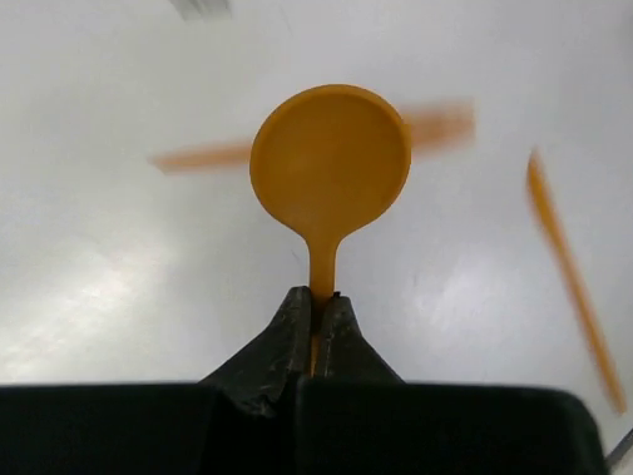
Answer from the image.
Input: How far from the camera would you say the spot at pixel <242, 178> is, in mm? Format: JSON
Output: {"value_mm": 283}
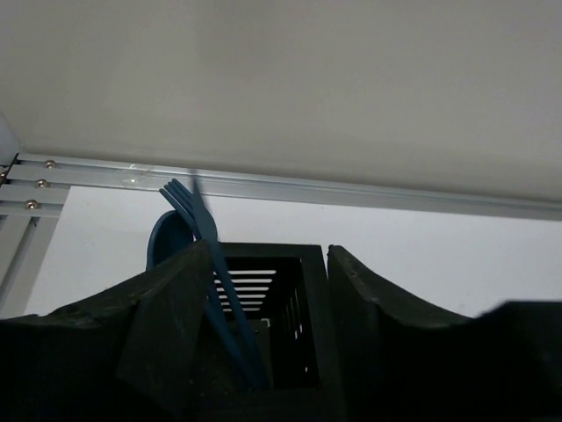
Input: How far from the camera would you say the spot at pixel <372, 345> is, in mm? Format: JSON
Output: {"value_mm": 79}
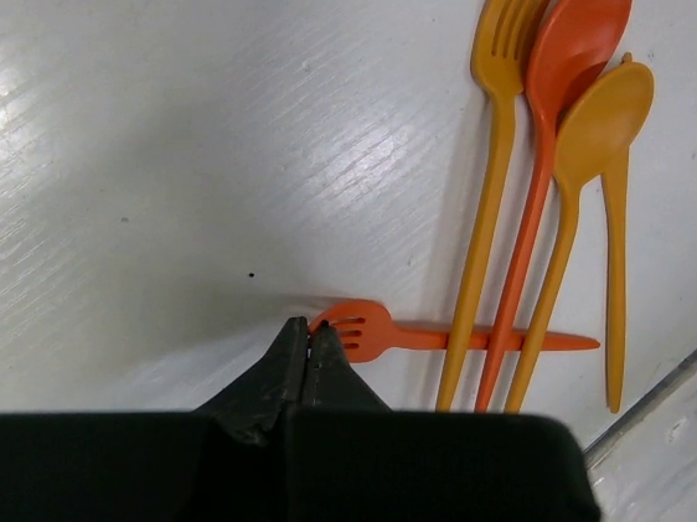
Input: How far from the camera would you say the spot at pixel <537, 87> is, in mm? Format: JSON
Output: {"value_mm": 159}
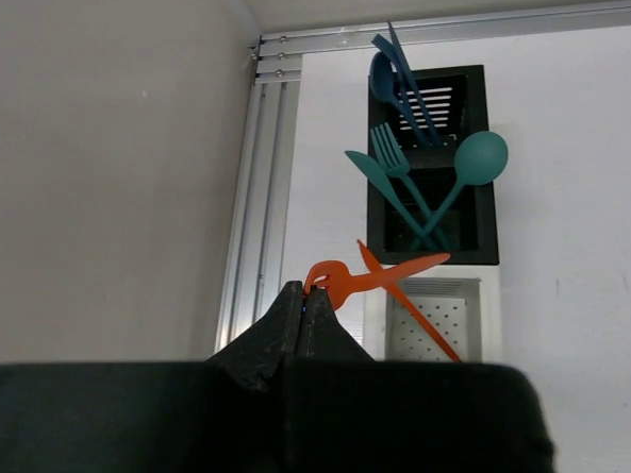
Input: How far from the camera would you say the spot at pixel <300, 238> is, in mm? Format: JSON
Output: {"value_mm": 511}
